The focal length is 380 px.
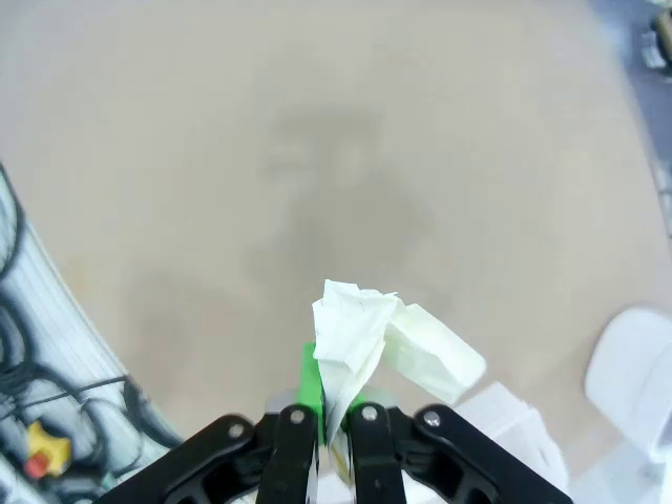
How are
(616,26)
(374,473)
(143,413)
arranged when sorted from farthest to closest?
(143,413) > (616,26) > (374,473)

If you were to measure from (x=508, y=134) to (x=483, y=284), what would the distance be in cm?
13.6

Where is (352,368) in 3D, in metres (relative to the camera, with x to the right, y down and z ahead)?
(0.005, 0.032, 0.114)

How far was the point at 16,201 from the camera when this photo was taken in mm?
412

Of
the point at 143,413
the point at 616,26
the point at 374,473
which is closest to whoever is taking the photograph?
the point at 374,473

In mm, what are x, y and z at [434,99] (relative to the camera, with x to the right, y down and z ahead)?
(81, -134, 288)

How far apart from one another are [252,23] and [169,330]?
28.1 centimetres

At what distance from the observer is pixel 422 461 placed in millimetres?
93

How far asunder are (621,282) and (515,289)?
0.147 meters

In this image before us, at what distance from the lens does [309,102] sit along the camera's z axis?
286 millimetres

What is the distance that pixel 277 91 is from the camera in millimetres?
282

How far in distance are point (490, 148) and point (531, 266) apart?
11.8cm

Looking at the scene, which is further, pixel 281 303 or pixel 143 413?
pixel 143 413

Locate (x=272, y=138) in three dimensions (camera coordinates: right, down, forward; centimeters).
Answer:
(-5.0, -9.9, 29.2)

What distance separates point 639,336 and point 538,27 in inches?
12.74

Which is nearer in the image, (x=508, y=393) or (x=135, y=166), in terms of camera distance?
(x=135, y=166)

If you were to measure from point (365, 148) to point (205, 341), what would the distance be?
0.729 feet

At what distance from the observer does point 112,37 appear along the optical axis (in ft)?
0.850

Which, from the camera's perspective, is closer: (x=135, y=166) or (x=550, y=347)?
(x=135, y=166)

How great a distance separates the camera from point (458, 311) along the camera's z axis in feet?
1.106

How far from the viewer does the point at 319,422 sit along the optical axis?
0.106 meters

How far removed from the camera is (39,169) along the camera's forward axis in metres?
0.285

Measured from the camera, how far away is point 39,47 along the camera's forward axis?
252 millimetres
